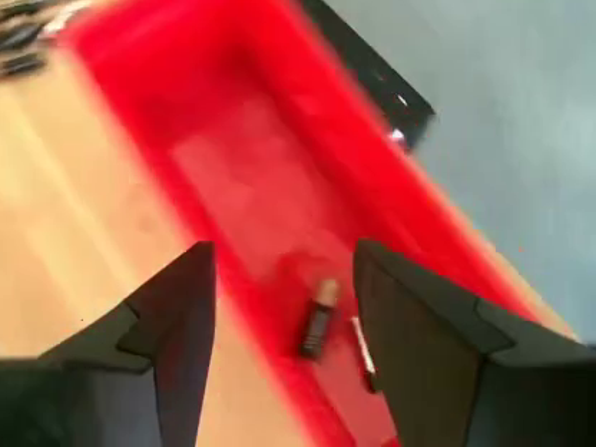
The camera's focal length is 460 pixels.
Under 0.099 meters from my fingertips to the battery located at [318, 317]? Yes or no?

No.

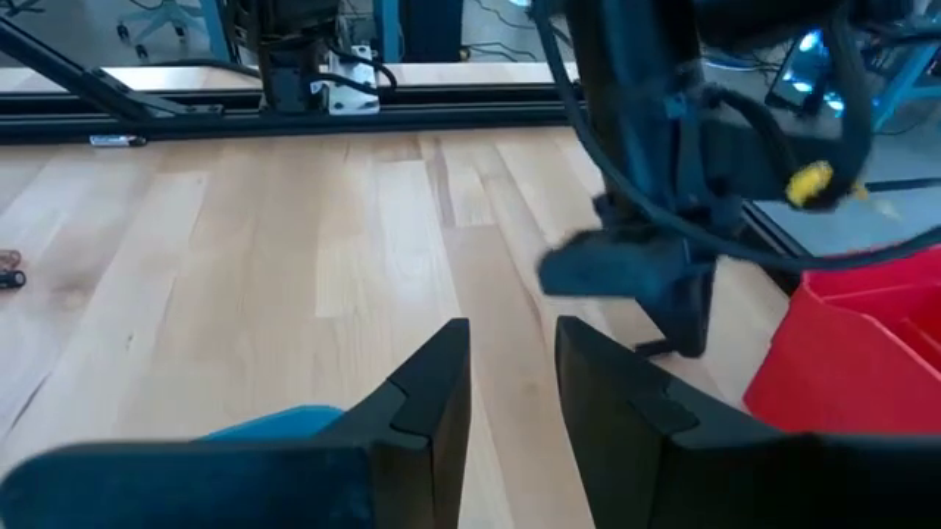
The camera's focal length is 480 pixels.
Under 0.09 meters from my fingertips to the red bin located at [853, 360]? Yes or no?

No.

